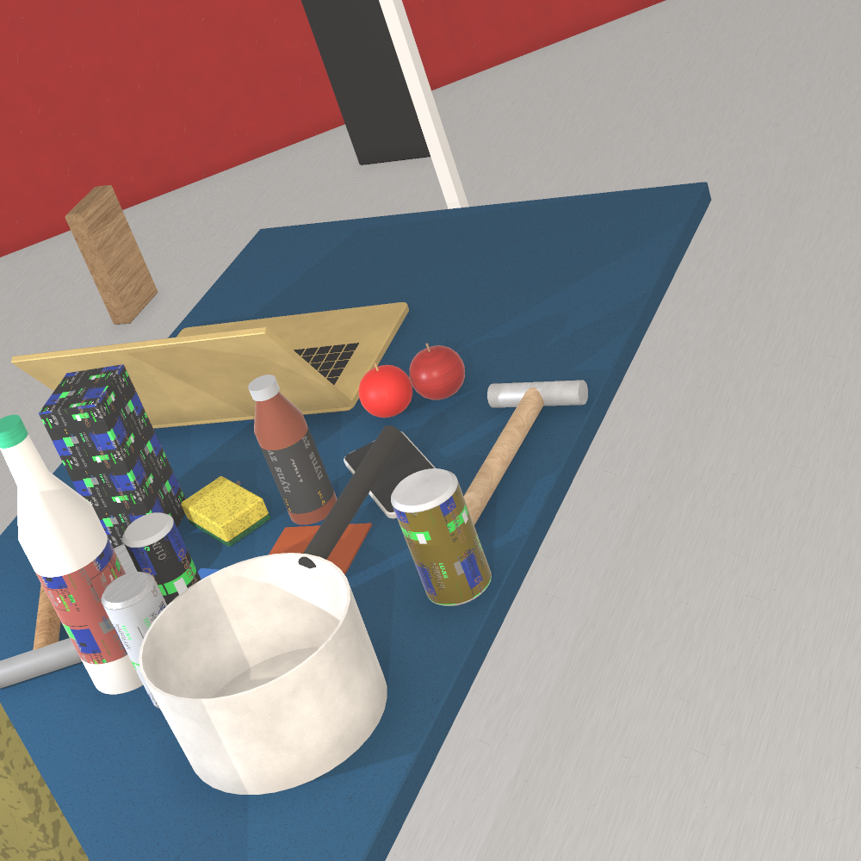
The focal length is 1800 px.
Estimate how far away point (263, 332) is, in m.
1.925
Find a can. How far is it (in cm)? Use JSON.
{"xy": [441, 536], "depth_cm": 167.7}
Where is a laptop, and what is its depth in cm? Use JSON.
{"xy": [238, 357], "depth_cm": 199.2}
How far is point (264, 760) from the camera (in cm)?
155.6
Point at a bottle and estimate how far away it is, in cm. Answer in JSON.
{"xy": [291, 454], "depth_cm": 187.8}
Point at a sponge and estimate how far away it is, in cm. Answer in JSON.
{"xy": [226, 511], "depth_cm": 194.2}
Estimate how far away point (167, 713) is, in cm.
157.3
